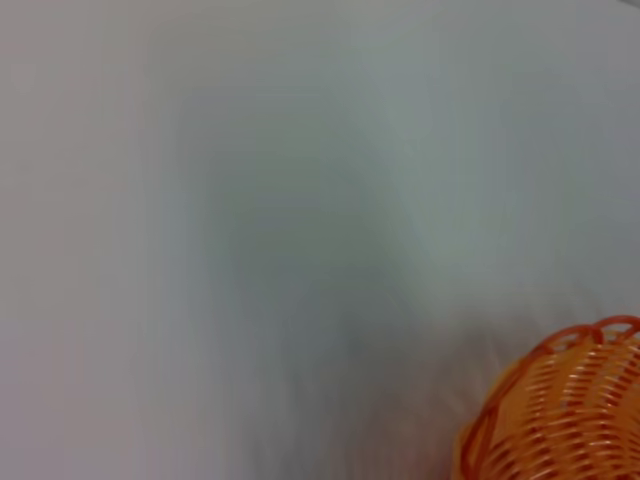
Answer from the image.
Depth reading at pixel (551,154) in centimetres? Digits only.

34.4

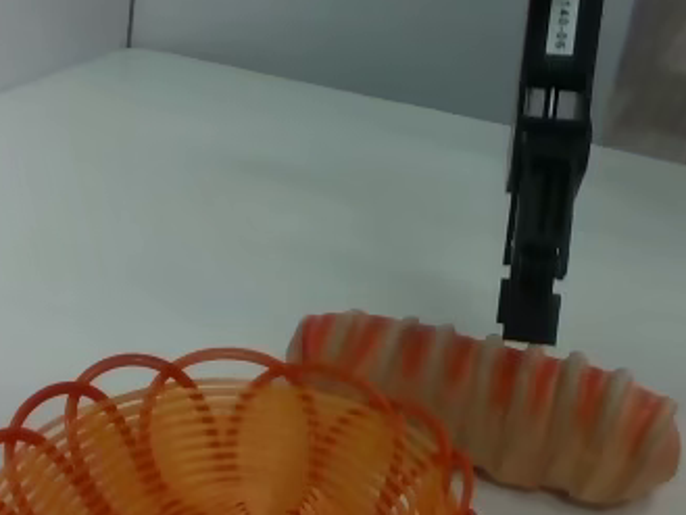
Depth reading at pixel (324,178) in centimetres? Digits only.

68.7

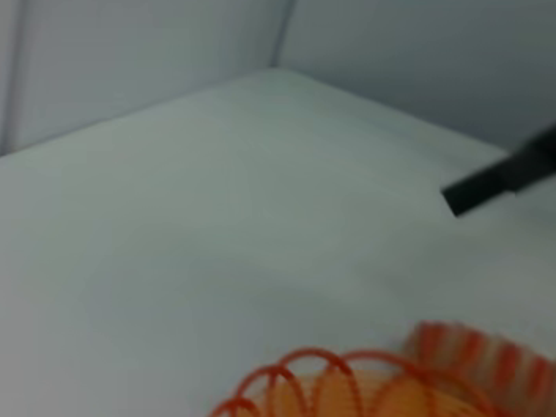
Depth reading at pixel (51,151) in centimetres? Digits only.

62.5

